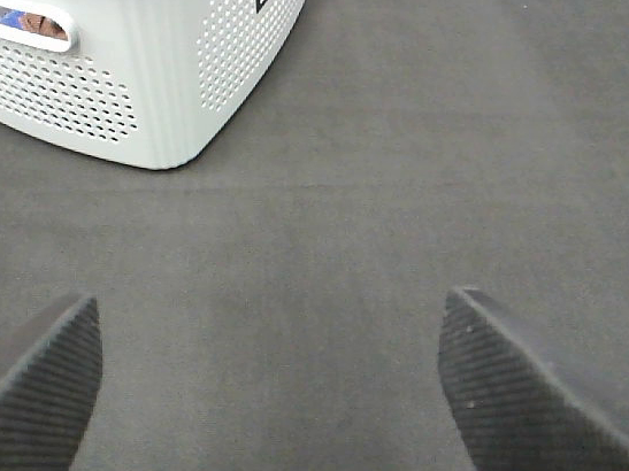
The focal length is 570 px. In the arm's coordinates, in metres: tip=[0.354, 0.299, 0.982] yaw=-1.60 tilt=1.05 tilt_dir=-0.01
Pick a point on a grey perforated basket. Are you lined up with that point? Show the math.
Grey perforated basket: pixel (145, 68)
Going straight down, the gripper lands: below the picture
Error right in the picture ≈ -0.086 m
Error up in the picture ≈ 0.258 m
Picture right, in the arm's axes = (cos(yaw), sin(yaw)) = (cos(-1.60), sin(-1.60)) = (-0.029, -1.000)
Picture up, in the arm's axes = (-sin(yaw), cos(yaw)) = (1.000, -0.029)
Move = error right × picture right + error up × picture up = -0.086 × (-0.029, -1.000) + 0.258 × (1.000, -0.029) = (0.260, 0.079) m
Target = tip + move = (0.354, 0.299) + (0.260, 0.079) = (0.614, 0.378) m
Distance to move = √(0.260² + 0.079²) = 0.272 m
Lined up (within 0.02 m)? 0.272 ≥ 0.02, so no
